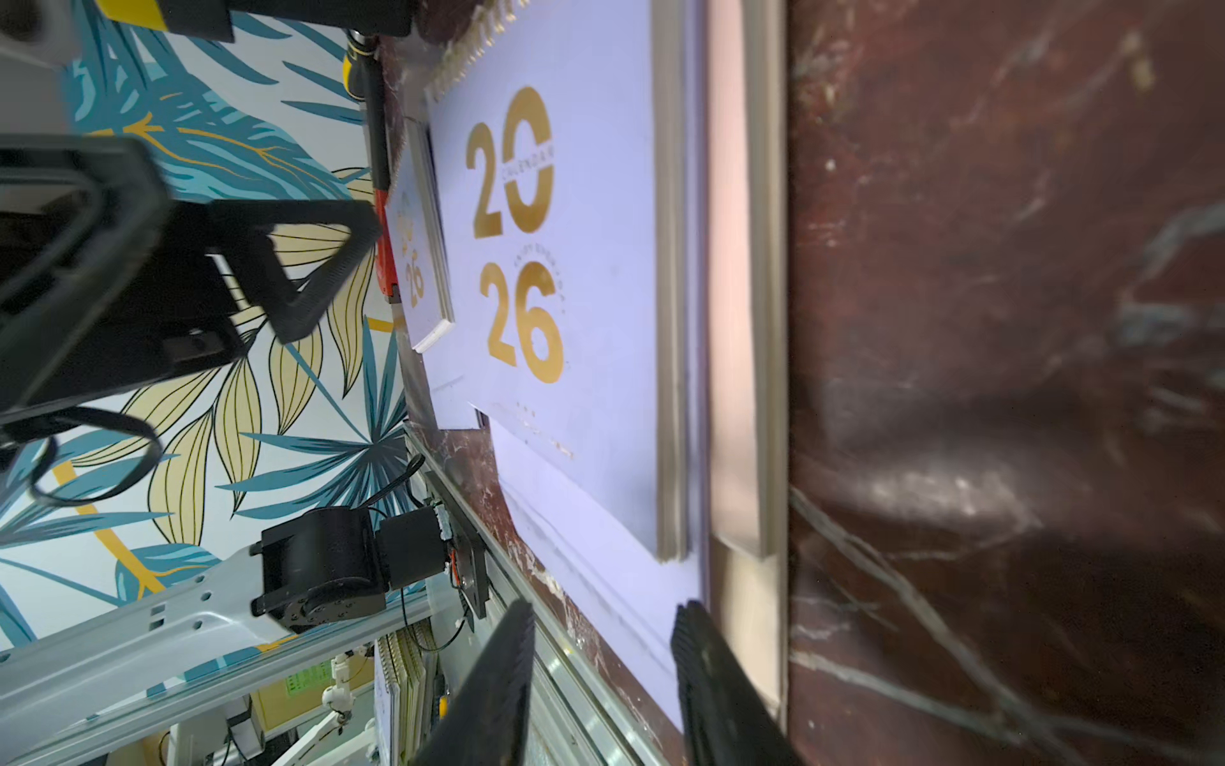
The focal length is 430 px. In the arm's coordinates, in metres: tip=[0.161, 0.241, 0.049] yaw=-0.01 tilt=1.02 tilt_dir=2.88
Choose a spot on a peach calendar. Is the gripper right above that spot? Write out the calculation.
Peach calendar: pixel (732, 397)
Where the gripper would land: (696, 575)
Gap right in the image: about 0.007 m
Gap up in the image: about 0.046 m
Image right, in the arm's axes = (cos(yaw), sin(yaw)) = (cos(-0.01), sin(-0.01)) = (1.000, -0.010)
Image up, in the arm's axes = (-sin(yaw), cos(yaw)) = (0.010, 1.000)
Move = gap right * image right + gap up * image up = 0.007 * (1.000, -0.010) + 0.046 * (0.010, 1.000) = (0.007, 0.046) m
Target = tip + move = (0.161, 0.241) + (0.007, 0.046) = (0.168, 0.287) m
Length of the move = sqrt(0.007^2 + 0.046^2) = 0.047 m
Lined up (within 0.02 m)? 0.047 >= 0.02, so no
